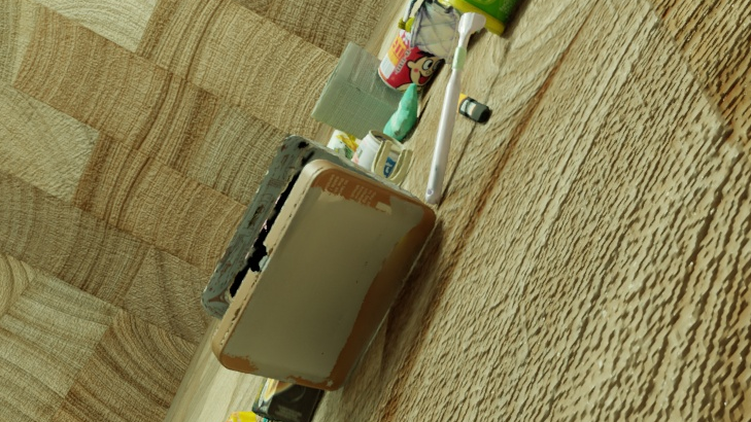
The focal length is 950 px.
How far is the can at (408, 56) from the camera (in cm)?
121.7
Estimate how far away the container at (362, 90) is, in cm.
126.7
